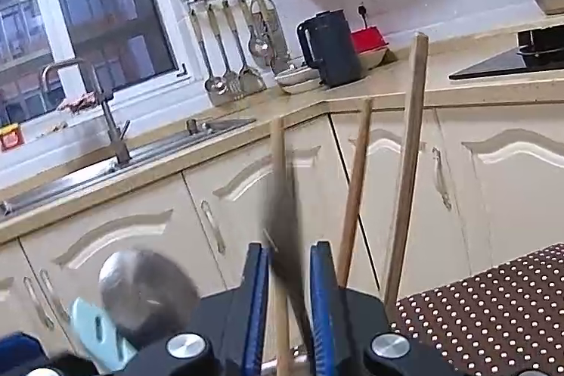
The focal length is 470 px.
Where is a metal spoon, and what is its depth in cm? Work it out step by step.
Position in the image: (229, 76)
Edges: (214, 10), (233, 93)
Apparent span = √((233 - 214)² + (93 - 10)²) = 85 px
Real span ≈ 32.8 cm
Distance = focal length · real span / apparent span = 470 · 32.8 / 85 = 181.4 cm
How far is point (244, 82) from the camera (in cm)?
174.5
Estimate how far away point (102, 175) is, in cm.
119.7
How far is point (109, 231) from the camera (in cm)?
100.7
